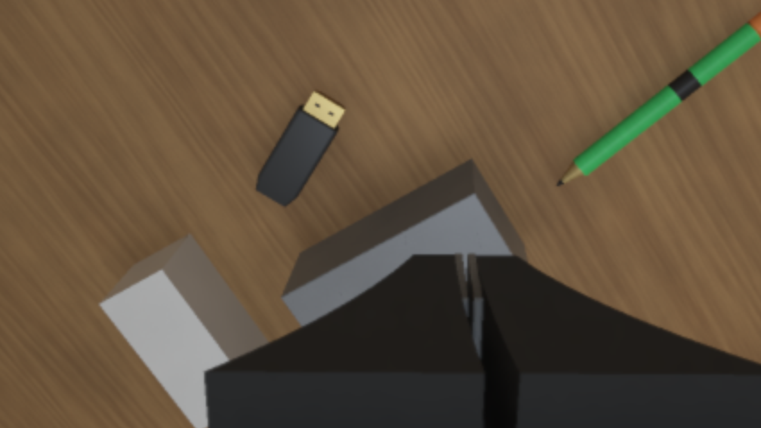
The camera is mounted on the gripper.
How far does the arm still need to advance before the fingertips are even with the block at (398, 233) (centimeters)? 13.1 cm or so.
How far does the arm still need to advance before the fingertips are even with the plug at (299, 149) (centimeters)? 16.3 cm or so.
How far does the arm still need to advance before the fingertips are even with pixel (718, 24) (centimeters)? 16.5 cm or so.
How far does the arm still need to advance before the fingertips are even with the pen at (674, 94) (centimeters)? 15.7 cm or so.
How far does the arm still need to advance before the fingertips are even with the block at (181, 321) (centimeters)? 14.0 cm or so.
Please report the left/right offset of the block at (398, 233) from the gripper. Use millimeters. 15 mm left, approximately.
